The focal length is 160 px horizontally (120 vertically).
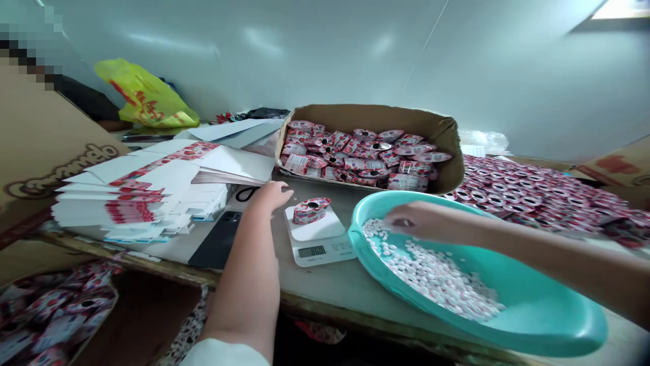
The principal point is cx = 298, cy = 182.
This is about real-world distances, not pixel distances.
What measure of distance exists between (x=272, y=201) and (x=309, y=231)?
0.122 metres

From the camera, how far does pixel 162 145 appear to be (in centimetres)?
49.5

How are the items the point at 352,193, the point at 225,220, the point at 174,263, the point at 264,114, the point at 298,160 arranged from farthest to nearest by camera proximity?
1. the point at 264,114
2. the point at 352,193
3. the point at 298,160
4. the point at 225,220
5. the point at 174,263

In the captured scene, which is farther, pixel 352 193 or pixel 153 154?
pixel 352 193

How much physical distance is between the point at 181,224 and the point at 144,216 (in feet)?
0.216

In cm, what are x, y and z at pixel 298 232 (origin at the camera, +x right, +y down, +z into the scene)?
(0.0, 14.6, 34.9)

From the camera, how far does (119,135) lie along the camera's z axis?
33.19 inches

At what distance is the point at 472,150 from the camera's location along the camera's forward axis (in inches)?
34.72

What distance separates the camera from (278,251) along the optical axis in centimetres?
34.6

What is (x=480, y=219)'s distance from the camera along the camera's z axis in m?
0.203

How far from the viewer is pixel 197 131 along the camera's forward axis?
72.9 cm

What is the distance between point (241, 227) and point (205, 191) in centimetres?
18.3

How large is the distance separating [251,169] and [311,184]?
229mm

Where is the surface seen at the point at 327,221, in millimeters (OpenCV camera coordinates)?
(72, 126, 384)

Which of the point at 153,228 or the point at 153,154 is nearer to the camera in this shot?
the point at 153,228

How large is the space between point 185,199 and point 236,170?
0.160 m

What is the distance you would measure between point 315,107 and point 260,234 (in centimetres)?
57.0

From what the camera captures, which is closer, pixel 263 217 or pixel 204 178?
pixel 263 217

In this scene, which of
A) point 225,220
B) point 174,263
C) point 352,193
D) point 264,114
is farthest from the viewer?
point 264,114

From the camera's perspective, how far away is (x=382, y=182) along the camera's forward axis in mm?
504

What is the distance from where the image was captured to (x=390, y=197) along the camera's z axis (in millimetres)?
366

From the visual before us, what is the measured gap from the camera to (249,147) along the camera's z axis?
60.4 cm

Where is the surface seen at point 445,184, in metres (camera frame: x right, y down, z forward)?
(0.426, 0.010, 0.462)
